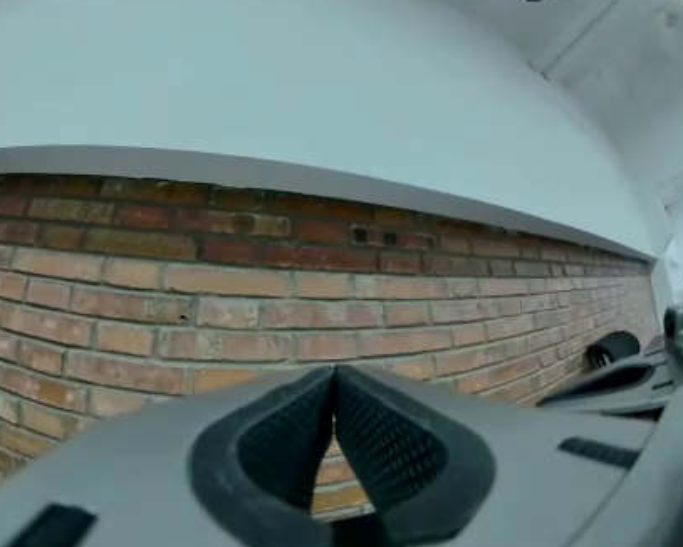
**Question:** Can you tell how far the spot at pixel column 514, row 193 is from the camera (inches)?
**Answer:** 22.1

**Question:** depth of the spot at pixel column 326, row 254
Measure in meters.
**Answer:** 0.501

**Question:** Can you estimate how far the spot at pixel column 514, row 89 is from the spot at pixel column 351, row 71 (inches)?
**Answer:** 35.9

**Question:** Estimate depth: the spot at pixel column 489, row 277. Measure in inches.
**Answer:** 25.3

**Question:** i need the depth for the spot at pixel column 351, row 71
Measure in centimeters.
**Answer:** 46.8

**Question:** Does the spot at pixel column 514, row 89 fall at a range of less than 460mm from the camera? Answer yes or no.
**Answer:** no

